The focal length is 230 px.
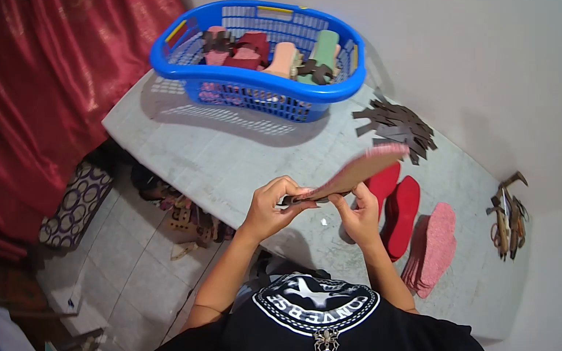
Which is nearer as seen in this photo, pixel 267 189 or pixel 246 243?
pixel 267 189

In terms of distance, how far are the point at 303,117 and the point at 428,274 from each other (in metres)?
0.553

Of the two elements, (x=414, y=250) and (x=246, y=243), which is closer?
(x=246, y=243)

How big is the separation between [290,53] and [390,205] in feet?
1.786

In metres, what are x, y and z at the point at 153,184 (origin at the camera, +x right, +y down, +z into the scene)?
(-0.702, 0.052, 1.092)

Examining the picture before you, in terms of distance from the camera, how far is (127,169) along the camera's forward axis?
1.201 meters

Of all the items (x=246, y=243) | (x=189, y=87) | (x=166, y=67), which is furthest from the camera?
(x=189, y=87)

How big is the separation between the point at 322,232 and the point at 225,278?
30.5 cm

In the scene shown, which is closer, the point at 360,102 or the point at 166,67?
the point at 166,67

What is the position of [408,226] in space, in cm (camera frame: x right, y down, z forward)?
(32.7, 13.5, 50.1)

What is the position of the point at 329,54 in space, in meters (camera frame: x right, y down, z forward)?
(0.134, -0.341, 0.557)

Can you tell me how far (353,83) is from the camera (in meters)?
0.483

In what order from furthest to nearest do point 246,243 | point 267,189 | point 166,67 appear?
1. point 166,67
2. point 246,243
3. point 267,189

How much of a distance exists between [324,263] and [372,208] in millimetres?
290

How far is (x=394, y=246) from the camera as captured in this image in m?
0.470

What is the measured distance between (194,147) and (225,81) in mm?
215

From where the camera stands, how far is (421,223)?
57.1 cm

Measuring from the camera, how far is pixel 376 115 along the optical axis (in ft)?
2.305

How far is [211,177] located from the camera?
58.4 cm

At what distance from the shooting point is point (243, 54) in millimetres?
620

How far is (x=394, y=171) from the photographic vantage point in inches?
22.65

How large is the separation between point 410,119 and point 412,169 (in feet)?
0.605

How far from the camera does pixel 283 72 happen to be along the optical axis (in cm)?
58.2
